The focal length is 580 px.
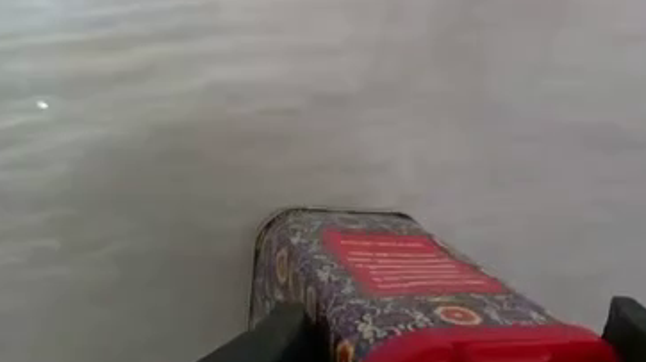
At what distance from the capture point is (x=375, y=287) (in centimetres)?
9.7

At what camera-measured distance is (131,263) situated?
0.452 feet

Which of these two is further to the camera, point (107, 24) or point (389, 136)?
point (389, 136)

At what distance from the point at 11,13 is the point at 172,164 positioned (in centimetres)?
4.0

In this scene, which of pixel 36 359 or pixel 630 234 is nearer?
pixel 36 359

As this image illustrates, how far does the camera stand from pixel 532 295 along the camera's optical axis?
6.81 inches

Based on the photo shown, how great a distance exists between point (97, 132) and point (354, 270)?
0.063 meters

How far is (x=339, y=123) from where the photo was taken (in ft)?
0.469

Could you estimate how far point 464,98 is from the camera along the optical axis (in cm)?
15.0

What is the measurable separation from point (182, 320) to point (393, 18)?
8.9 cm

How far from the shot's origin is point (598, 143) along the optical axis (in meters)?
0.166

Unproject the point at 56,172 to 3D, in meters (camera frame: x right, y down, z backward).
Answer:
(-0.055, -0.001, -0.129)

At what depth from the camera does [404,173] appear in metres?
0.151

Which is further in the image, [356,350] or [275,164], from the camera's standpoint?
[275,164]

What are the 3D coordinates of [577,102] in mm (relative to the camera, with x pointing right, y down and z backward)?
(73, -23, -160)

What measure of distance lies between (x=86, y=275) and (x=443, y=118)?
0.305ft

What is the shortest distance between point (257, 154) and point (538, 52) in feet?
0.260

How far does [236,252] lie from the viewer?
0.471 feet

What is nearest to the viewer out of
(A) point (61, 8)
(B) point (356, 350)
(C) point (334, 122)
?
(B) point (356, 350)

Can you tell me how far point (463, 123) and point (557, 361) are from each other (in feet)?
0.277

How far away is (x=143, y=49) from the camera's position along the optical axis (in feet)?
0.420

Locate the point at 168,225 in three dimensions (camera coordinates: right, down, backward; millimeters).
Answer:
(-35, 11, -138)

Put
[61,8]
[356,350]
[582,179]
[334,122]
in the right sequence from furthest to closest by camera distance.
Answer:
[582,179] > [334,122] > [61,8] > [356,350]
